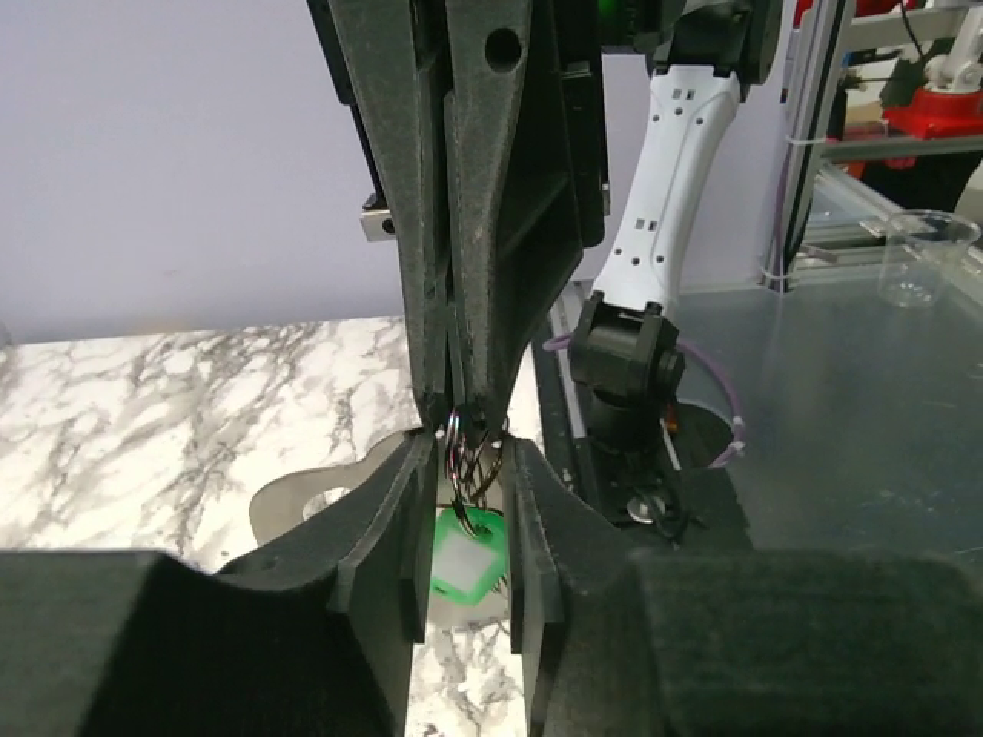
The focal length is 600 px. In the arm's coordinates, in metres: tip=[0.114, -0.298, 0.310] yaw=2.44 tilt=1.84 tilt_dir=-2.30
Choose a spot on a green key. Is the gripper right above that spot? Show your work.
Green key: pixel (464, 558)
Going straight down, the gripper lands at: (469, 452)
Gap right in the image ≈ -0.003 m
Gap up in the image ≈ -0.015 m
Image right, in the arm's axes = (cos(yaw), sin(yaw)) = (cos(2.44), sin(2.44)) = (-0.764, 0.645)
Image up, in the arm's axes = (-sin(yaw), cos(yaw)) = (-0.645, -0.764)
Move = gap right × image right + gap up × image up = -0.003 × (-0.764, 0.645) + (-0.015) × (-0.645, -0.764) = (0.012, 0.010) m
New position = tip + move = (0.114, -0.298) + (0.012, 0.010) = (0.126, -0.288) m
Distance to move = √(0.012² + 0.010²) = 0.016 m
Lined up (within 0.02 m)? 0.016 < 0.02, so yes
